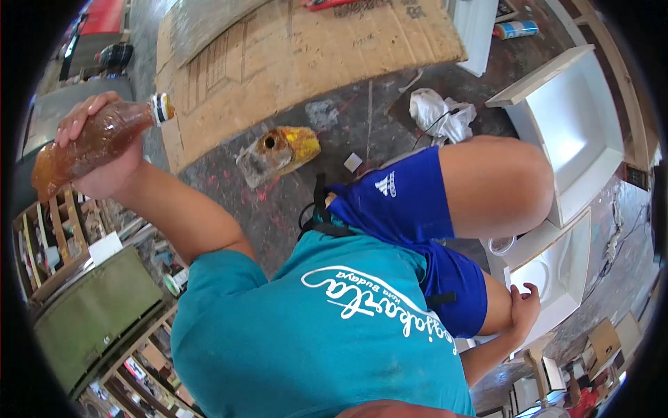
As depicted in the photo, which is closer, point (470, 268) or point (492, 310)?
point (492, 310)

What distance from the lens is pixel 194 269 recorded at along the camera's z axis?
9.17 inches

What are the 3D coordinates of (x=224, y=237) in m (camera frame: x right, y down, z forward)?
(-0.172, 0.036, 0.284)

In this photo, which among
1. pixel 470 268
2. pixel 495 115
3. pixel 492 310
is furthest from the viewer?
pixel 495 115

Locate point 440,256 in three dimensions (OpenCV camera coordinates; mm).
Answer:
(250, 107, 486)

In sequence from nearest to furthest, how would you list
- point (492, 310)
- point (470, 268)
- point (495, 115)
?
point (492, 310)
point (470, 268)
point (495, 115)

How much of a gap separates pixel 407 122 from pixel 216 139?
548mm

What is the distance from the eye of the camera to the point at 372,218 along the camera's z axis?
377 millimetres

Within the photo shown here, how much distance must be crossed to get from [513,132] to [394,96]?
42.7 cm

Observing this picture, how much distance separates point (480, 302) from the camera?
392mm

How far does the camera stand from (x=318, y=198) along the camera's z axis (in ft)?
1.545

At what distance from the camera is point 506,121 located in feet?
1.637

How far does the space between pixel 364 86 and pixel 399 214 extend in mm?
498

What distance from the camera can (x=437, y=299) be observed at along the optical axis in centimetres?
43.5

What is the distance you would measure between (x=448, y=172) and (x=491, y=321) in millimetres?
389

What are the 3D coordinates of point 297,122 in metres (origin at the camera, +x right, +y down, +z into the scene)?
(-0.149, -0.319, 0.692)

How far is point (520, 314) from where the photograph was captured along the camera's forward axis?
0.321 m

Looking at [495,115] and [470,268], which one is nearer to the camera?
[470,268]

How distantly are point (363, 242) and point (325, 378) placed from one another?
0.250m

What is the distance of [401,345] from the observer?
0.196 m

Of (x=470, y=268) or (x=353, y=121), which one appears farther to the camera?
(x=353, y=121)

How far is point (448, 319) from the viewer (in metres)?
0.418

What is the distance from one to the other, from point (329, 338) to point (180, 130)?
52.7 cm
